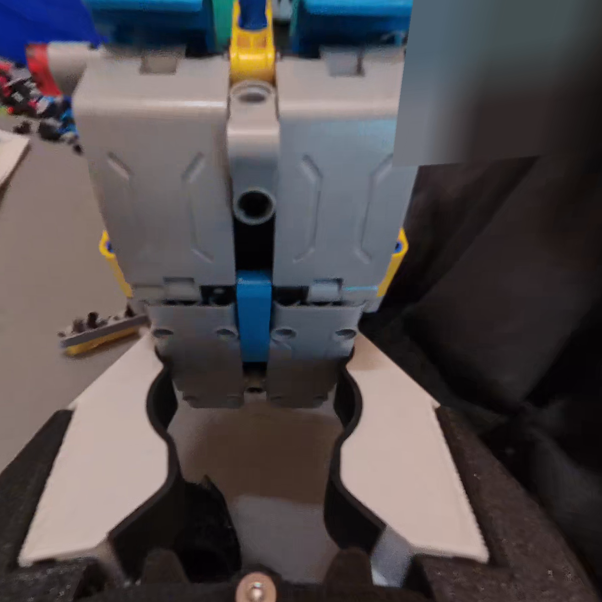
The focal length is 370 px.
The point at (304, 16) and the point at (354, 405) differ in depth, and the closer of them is the point at (304, 16).
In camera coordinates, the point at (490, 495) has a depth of 6.9 cm.
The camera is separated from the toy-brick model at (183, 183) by 6.8 cm.
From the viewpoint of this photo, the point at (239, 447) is 19.3 cm away.
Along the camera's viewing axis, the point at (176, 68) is 6.9 cm out.
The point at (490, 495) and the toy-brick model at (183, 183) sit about 8.1 cm from each other.
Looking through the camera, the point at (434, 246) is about 38.4 cm away.
